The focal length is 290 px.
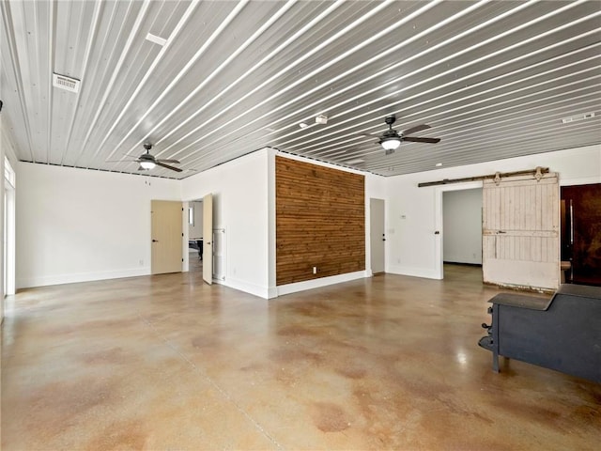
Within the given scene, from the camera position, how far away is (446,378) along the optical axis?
2.54 m

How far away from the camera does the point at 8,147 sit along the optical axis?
4996 millimetres

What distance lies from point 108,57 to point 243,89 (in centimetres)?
126

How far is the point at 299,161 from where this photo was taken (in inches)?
236

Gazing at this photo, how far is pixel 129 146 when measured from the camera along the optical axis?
5.30m

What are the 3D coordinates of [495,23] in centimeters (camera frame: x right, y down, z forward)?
(150, -155, 219)

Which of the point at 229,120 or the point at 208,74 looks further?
the point at 229,120

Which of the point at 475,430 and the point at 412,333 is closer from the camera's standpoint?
the point at 475,430

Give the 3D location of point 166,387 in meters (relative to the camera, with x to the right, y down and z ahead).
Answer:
(-1.13, 1.36, 2.40)

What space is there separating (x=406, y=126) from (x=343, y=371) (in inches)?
141

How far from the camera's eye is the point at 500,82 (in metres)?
3.04

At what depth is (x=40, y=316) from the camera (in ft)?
14.1

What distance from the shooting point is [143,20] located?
2.15m

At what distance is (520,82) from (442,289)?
4.26m

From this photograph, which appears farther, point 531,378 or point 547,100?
point 547,100

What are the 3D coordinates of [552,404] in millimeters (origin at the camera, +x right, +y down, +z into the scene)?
(1909, 1355, 2160)

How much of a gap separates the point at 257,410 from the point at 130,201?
740 cm

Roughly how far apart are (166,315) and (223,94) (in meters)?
3.30

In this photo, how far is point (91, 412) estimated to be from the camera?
2072 millimetres

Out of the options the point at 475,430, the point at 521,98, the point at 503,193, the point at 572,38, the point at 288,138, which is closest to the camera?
the point at 475,430

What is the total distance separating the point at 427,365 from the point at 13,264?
25.2ft

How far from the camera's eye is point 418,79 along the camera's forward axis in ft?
9.78

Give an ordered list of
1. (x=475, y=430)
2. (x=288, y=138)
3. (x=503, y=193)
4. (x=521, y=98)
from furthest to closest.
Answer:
(x=503, y=193) > (x=288, y=138) > (x=521, y=98) > (x=475, y=430)
